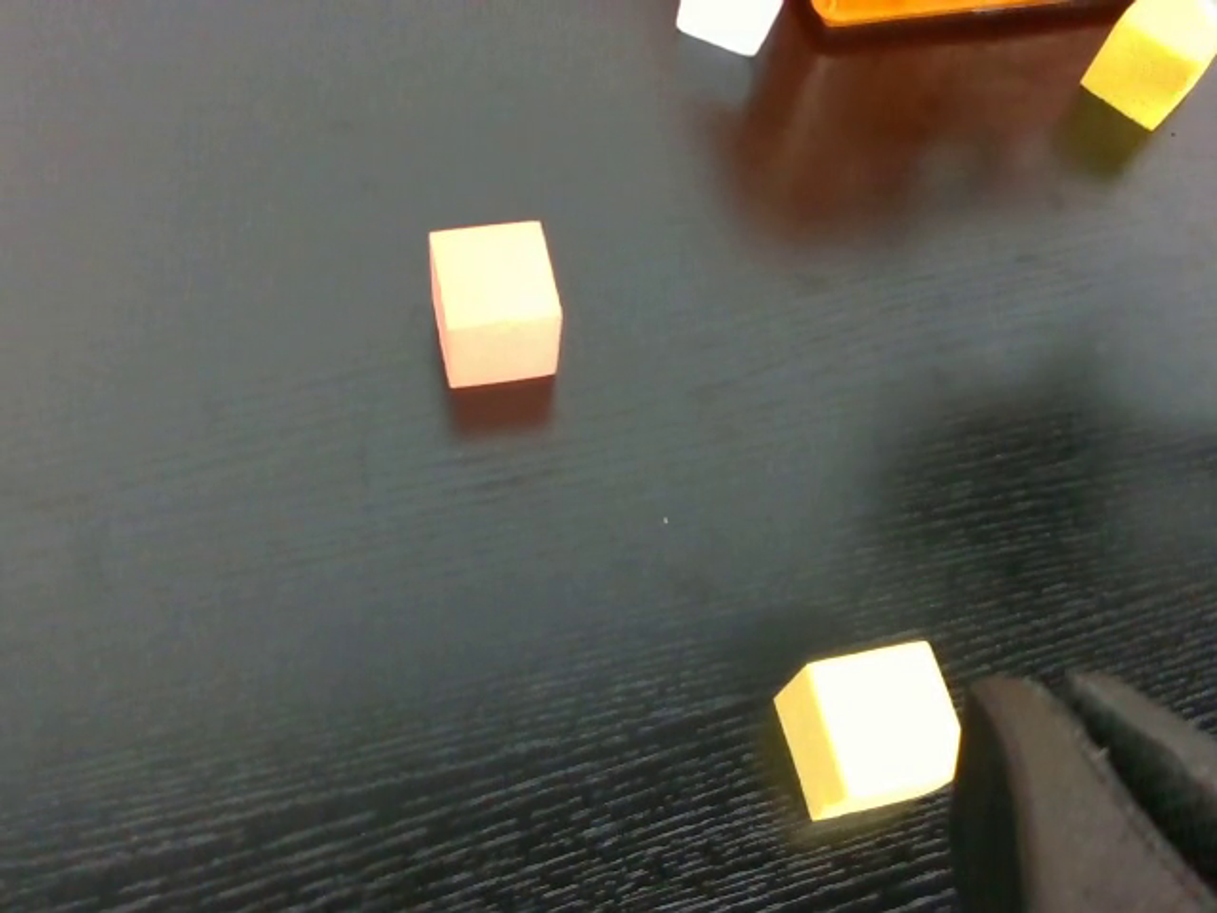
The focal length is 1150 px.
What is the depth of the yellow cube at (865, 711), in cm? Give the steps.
Real size ≈ 4.1 cm
Endpoints: (851, 654), (889, 805)
Apparent size = √((889 − 851)² + (805 − 654)²) = 156 px
Depth = focal length × real size ÷ apparent size = 1150 × 4.1 ÷ 156 = 30.2 cm
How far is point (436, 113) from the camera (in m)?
0.44
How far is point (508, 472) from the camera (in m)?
0.37
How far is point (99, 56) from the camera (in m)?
0.44
